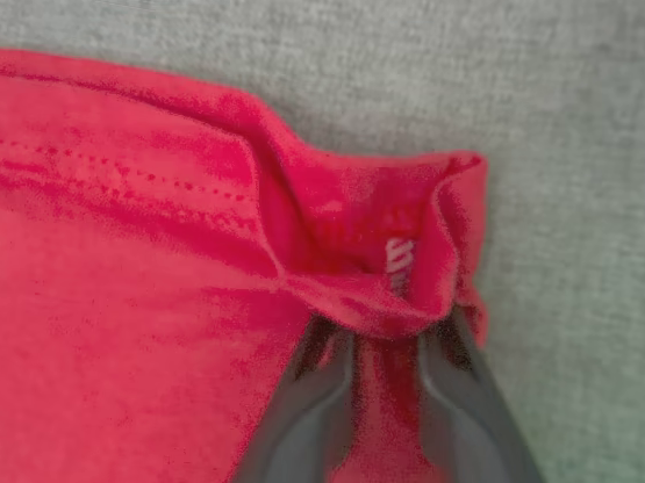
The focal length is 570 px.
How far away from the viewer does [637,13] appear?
0.087m

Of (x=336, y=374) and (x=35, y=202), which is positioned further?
(x=35, y=202)

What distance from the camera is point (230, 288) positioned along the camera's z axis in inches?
3.90

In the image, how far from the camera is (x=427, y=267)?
0.089 m

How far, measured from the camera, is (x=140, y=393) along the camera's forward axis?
10.3cm

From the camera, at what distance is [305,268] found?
0.308 ft

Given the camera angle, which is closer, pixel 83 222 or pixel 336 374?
pixel 336 374

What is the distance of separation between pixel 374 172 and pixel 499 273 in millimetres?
26

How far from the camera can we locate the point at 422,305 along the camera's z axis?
0.287ft

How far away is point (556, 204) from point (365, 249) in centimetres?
3.2

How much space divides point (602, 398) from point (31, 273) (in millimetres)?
102

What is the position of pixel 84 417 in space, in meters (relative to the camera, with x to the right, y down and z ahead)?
(-0.043, 0.032, 0.106)

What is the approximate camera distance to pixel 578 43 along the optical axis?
0.290 feet

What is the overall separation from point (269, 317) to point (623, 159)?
6.4 centimetres

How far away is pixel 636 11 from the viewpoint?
8.7cm

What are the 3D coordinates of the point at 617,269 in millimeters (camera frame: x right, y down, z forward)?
(47, 4, 86)

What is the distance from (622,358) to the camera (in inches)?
3.39

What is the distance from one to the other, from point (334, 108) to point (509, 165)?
0.100 feet

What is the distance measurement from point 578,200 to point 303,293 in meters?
0.046

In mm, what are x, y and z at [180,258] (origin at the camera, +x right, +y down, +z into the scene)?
(-24, 3, 101)
